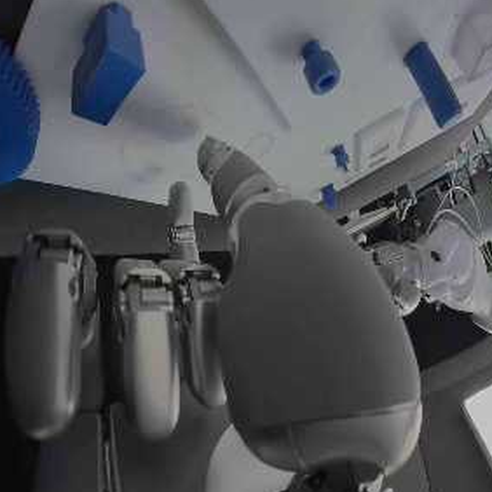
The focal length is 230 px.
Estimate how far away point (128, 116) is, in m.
0.096
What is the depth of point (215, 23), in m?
0.072
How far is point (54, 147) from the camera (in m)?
0.090
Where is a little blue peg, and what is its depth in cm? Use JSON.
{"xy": [320, 68], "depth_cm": 7.3}
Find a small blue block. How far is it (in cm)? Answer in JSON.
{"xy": [105, 61], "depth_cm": 4.6}
